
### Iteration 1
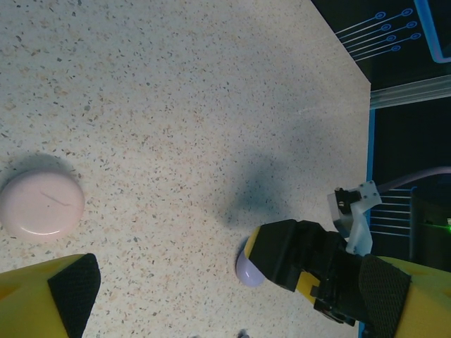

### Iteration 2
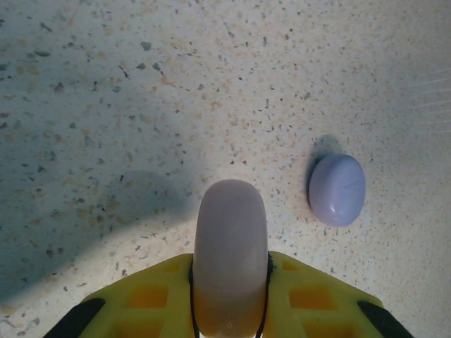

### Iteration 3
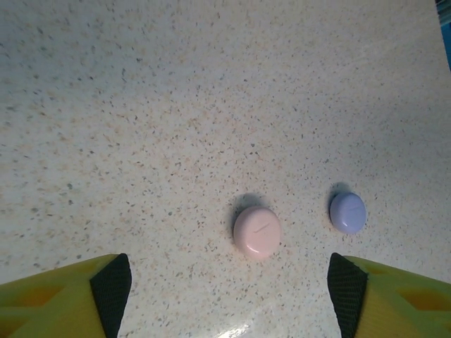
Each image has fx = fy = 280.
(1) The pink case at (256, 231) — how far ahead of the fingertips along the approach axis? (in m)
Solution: approx. 0.129 meters
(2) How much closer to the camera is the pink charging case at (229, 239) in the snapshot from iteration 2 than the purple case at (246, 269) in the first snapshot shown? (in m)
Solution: 0.264 meters
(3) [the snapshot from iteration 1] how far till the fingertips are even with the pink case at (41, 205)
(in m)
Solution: approx. 0.076 meters
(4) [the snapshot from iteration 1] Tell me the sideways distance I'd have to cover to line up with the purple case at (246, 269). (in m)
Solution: 0.022 meters to the right
